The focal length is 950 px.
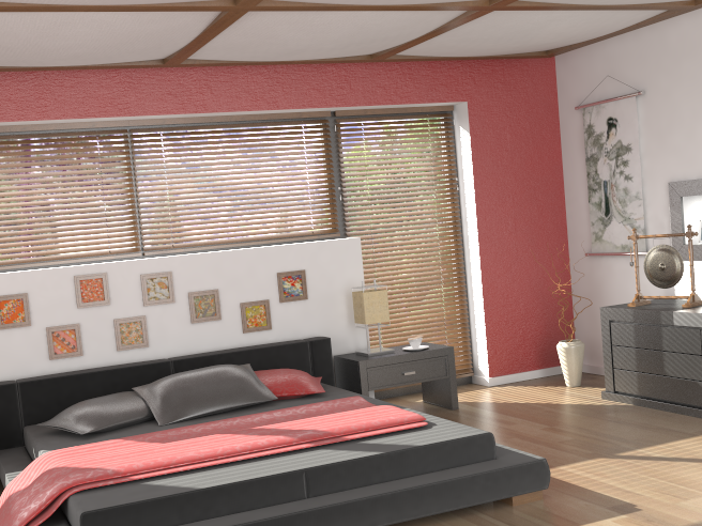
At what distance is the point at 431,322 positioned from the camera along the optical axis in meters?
7.07

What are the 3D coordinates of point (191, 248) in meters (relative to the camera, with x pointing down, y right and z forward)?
(-0.10, -1.07, 6.29)

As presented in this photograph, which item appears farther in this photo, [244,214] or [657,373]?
[244,214]

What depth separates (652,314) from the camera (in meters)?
5.82

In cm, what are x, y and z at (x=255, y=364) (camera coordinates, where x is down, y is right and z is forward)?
(64, -61, 601)

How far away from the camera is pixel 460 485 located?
13.2 feet

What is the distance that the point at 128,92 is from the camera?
5.96m

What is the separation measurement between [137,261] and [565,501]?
3041 millimetres

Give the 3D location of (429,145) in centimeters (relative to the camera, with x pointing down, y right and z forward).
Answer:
(-86, 58, 707)

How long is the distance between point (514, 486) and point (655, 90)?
338 centimetres

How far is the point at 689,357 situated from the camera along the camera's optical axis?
5.58 metres

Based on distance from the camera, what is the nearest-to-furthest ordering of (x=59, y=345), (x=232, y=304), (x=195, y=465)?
(x=195, y=465) < (x=59, y=345) < (x=232, y=304)

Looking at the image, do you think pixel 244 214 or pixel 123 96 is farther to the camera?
pixel 244 214

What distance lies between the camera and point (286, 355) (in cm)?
610

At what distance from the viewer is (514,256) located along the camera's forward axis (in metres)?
7.18

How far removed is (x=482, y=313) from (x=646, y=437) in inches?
82.8

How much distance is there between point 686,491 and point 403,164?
3527 mm

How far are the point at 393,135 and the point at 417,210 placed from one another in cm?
58

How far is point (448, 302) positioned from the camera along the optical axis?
7.22 m

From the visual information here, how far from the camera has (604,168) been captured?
6.91 metres

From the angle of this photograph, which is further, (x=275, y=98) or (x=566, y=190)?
(x=566, y=190)

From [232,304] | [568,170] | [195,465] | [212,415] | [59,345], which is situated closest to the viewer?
[195,465]

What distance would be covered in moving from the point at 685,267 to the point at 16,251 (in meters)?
4.29
